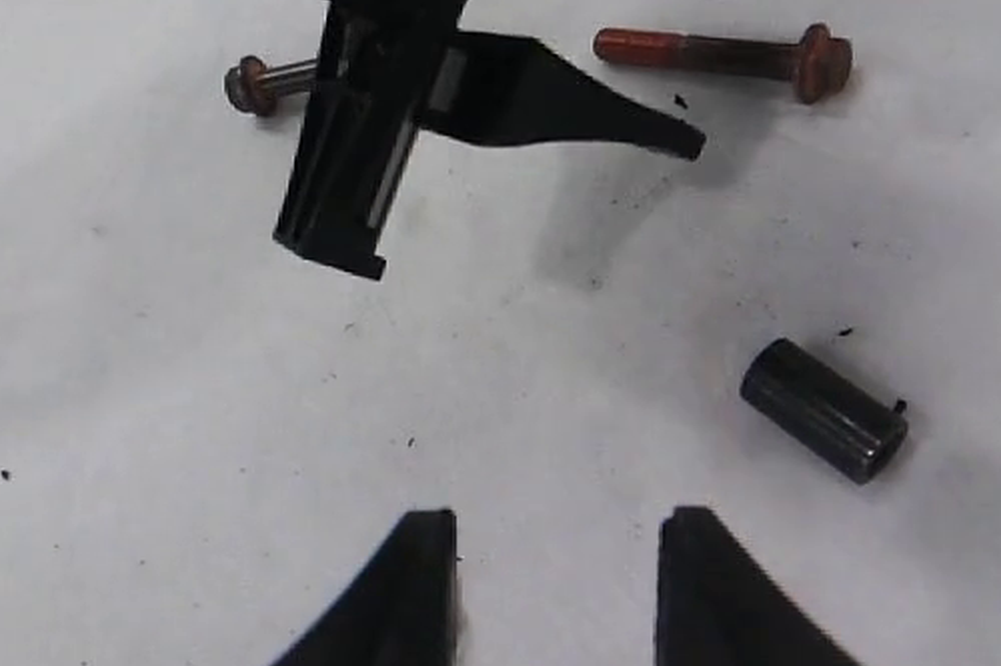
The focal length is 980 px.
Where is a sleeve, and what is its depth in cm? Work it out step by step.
Position in the image: (823, 409)
Edges: (755, 360), (895, 453)
Apparent size = √((895 − 755)² + (453 − 360)²) = 168 px
Physical size ≈ 3.6 cm
Depth = focal length × physical size / apparent size = 980 × 3.6 / 168 = 21.0 cm
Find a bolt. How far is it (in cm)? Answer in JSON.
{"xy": [725, 57], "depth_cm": 26.1}
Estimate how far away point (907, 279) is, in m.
0.23
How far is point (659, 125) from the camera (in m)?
0.23
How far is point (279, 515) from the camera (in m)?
0.27
